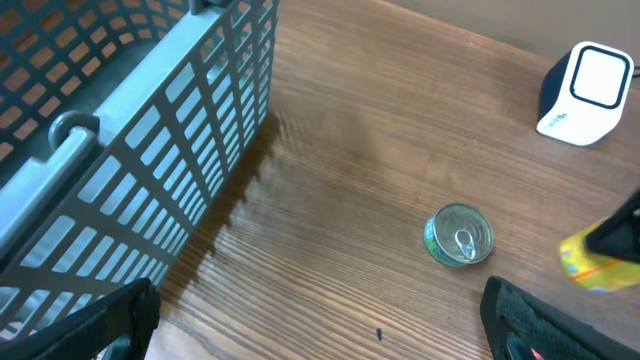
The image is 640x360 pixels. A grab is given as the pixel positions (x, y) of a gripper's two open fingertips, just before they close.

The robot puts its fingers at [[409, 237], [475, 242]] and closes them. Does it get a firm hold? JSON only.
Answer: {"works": false, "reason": "finger_hits_object"}

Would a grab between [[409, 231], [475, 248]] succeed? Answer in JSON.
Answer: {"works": false, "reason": "finger_hits_object"}

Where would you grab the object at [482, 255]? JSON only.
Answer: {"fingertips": [[433, 207], [474, 270]]}

